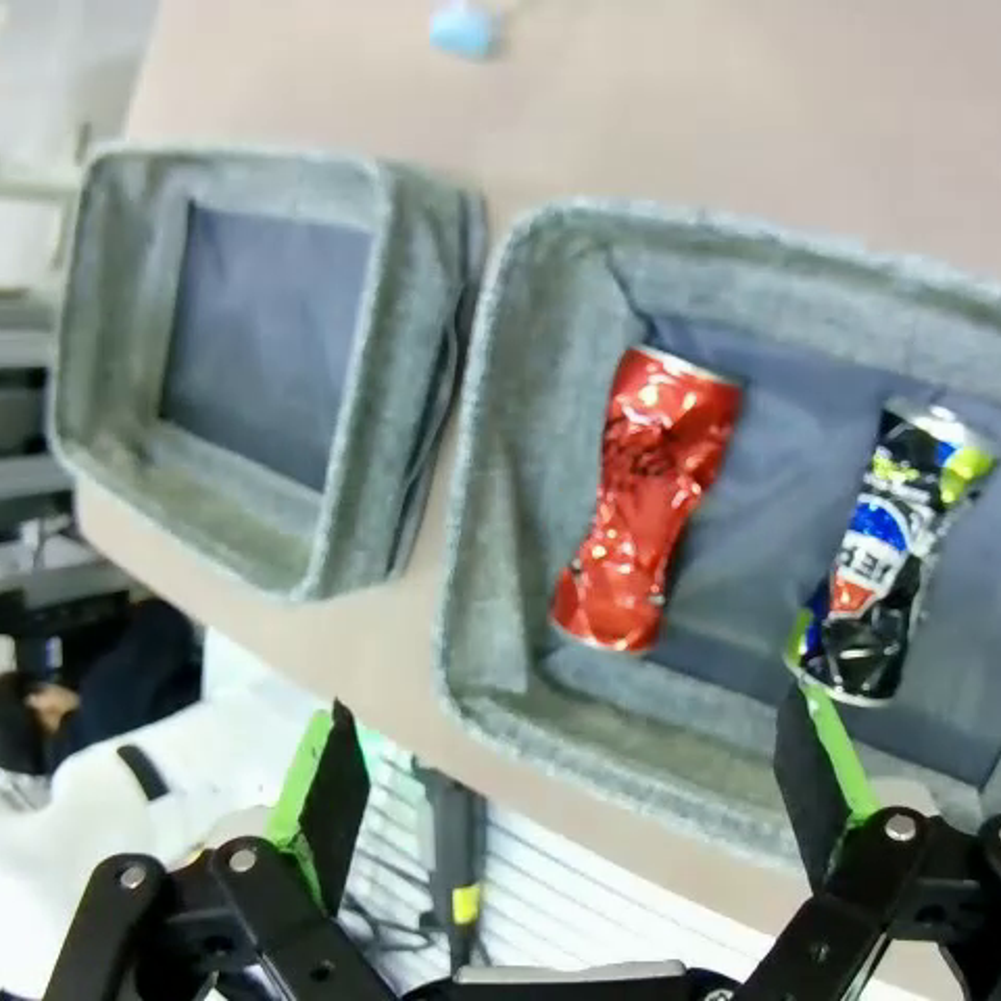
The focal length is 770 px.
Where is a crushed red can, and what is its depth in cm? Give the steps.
Position in the image: (670, 418)
Edges: (593, 642), (687, 361)
Span in the image = sqrt((687 - 593)**2 + (642 - 361)**2) = 296 px
Real span ~ 11.6 cm
Depth = focal length * real span / span in the image = 770 * 11.6 / 296 = 30.2 cm
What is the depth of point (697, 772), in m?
0.323
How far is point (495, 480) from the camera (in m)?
0.319
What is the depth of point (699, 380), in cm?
27.6
